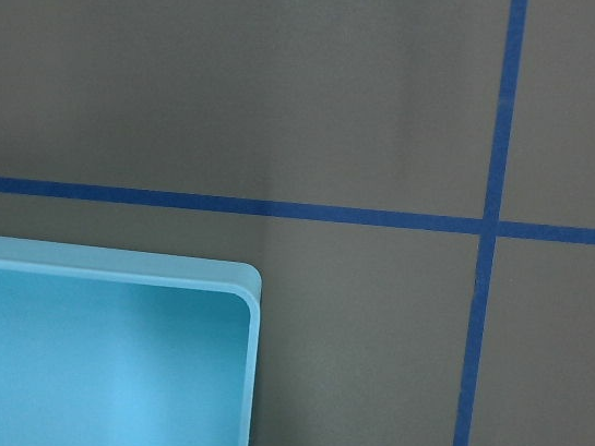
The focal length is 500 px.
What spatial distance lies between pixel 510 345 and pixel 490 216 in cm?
8.9

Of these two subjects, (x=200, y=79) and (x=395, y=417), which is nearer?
(x=200, y=79)

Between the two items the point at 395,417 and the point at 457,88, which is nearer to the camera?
the point at 457,88

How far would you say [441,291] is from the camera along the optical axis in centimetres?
33.7

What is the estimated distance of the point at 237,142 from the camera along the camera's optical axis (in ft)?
1.078

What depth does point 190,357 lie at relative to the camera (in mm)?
337

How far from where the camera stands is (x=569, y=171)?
12.90 inches

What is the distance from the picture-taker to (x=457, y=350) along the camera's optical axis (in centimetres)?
34.0

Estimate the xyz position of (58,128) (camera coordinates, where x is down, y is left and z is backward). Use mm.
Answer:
(-62, 157, -329)

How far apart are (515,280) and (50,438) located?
1.096ft

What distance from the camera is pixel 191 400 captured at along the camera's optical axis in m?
0.339

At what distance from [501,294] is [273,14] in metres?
0.235

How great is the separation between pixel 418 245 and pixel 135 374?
8.22 inches

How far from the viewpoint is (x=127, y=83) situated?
0.326 m

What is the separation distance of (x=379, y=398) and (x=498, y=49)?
0.242 meters

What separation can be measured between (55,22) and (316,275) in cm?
23.5

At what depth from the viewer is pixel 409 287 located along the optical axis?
337 mm

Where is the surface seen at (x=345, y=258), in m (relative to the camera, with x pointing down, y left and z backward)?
(0.024, -0.032, -0.335)

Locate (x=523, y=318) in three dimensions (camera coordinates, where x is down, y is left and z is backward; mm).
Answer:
(64, -151, -338)

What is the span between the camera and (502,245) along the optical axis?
1.093 feet
